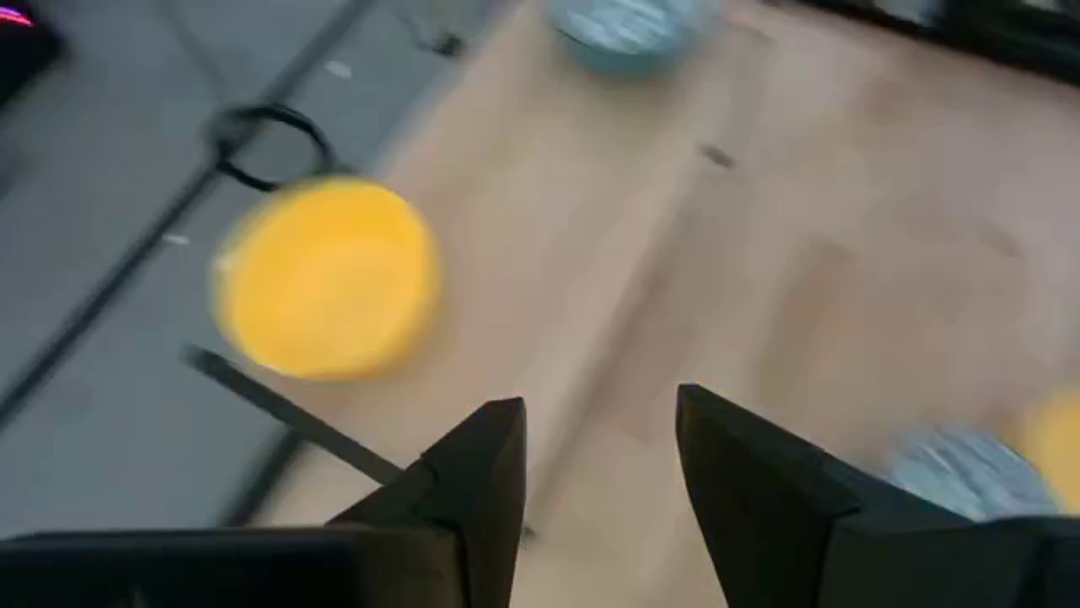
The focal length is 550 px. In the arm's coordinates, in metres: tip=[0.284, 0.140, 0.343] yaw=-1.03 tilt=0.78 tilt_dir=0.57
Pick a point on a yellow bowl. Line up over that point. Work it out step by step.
Yellow bowl: pixel (328, 260)
Spot straight below the gripper: (571, 523)
Offset right in the picture ≈ -0.153 m
Offset up in the picture ≈ 0.142 m
Picture right, in the arm's axes = (cos(yaw), sin(yaw)) = (cos(-1.03), sin(-1.03)) = (0.515, -0.857)
Picture up, in the arm's axes = (-sin(yaw), cos(yaw)) = (0.857, 0.515)
Move = offset right · picture right + offset up · picture up = -0.153 · (0.515, -0.857) + 0.142 · (0.857, 0.515) = (0.043, 0.204) m
New position = tip + move = (0.284, 0.140) + (0.043, 0.204) = (0.327, 0.344) m
Length of the move = √(0.043² + 0.204²) = 0.208 m
Lined up before moving (within 0.02 m)? 0.208 ≥ 0.02, so no
